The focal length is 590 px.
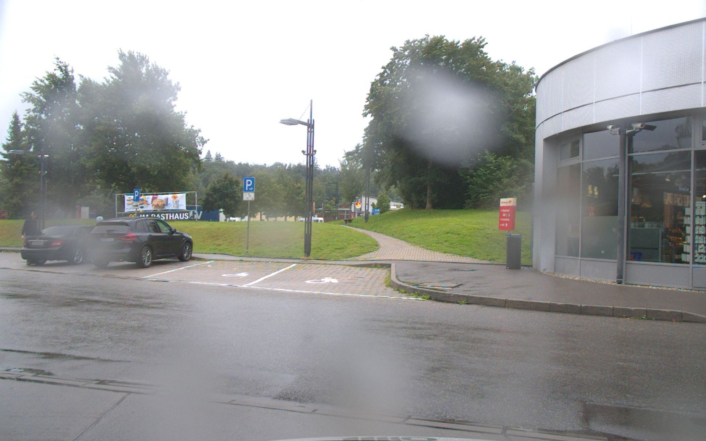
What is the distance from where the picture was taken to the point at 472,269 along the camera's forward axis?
1710 cm

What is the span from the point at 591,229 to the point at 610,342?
26.7 ft

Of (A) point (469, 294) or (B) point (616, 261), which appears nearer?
(A) point (469, 294)

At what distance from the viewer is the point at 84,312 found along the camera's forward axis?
32.2 feet

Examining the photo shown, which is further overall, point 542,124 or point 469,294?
point 542,124

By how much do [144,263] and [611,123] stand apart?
48.9 feet

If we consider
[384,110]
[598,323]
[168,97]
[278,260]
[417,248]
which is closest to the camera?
[598,323]

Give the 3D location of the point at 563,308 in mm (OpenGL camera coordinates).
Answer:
(3521, -1501, -10210)

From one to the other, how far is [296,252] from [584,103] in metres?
13.7

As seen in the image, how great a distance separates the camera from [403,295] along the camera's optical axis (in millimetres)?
12517

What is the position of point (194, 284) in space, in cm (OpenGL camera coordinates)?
(-406, -161, -1471)

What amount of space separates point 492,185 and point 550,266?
80.2 feet

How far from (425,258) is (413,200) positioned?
33748mm

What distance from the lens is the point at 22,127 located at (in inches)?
2030

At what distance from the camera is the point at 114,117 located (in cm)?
5780

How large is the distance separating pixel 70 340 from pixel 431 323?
16.3ft

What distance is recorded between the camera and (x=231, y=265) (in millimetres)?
20517

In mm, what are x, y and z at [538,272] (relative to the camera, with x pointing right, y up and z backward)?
(4930, -1464, -16290)

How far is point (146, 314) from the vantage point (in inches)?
388

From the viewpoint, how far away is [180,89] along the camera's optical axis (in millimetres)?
54636

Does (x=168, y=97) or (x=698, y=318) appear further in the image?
(x=168, y=97)

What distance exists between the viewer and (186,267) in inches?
787

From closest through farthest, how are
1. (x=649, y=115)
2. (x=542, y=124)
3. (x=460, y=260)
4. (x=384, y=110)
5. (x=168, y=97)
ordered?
(x=649, y=115) → (x=542, y=124) → (x=460, y=260) → (x=384, y=110) → (x=168, y=97)
